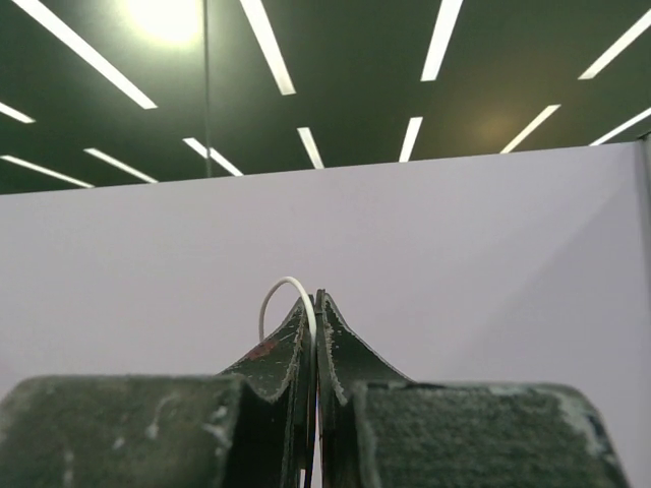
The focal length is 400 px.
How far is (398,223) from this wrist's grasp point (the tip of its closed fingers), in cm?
40.8

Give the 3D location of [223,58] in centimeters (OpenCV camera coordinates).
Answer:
(-56.7, -105.0, 220.0)

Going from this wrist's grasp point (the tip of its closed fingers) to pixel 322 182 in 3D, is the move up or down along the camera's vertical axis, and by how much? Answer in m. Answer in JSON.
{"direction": "up", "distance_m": 0.110}

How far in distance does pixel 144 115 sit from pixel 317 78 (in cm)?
119.1

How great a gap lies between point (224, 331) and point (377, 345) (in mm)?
215

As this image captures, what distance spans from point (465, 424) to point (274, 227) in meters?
0.538

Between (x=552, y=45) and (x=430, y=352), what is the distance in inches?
85.63

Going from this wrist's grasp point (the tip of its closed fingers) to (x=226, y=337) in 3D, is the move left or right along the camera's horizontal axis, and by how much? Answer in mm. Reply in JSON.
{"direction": "left", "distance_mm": 136}

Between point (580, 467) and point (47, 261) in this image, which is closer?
point (580, 467)

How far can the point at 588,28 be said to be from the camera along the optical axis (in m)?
1.921

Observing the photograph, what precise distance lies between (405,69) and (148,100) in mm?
1564

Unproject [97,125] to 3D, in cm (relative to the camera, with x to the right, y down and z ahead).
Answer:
(-158.5, -84.7, 274.2)

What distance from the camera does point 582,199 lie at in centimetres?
51.5

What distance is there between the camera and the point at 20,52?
2035 millimetres

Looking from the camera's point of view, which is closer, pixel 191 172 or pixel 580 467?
pixel 580 467

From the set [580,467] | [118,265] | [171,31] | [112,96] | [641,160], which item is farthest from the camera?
[112,96]

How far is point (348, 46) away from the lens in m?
2.095

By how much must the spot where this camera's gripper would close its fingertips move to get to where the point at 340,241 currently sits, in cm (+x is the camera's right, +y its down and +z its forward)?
(2.4, -2.8, 39.9)

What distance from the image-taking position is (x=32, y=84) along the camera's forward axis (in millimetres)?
2282

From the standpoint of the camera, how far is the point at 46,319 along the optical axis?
23.38 inches

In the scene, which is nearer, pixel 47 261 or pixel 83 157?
pixel 47 261

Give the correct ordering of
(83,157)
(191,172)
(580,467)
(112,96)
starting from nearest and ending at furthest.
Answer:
1. (580,467)
2. (112,96)
3. (83,157)
4. (191,172)

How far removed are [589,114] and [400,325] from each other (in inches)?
114.83

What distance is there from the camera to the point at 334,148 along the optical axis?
3298 millimetres

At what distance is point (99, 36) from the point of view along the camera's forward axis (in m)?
1.925

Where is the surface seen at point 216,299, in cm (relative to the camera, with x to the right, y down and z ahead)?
(-15.5, 7.4, 56.6)

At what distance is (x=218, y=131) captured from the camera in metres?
3.009
